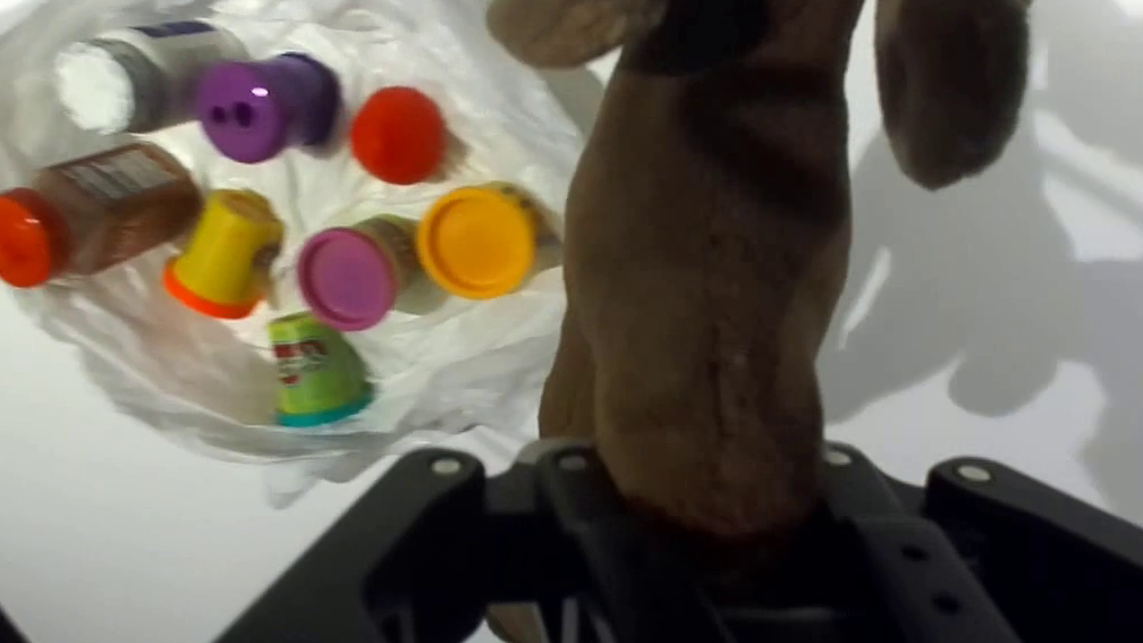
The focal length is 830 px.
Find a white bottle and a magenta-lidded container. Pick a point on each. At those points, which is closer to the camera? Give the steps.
White bottle: at (126, 73), depth ≈ 35.1 cm
Magenta-lidded container: at (357, 269), depth ≈ 39.2 cm
Compare the depths: 35.1 < 39.2
Closer to the camera: white bottle
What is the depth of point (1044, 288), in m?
0.36
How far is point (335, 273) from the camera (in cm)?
39.7
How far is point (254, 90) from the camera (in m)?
0.36
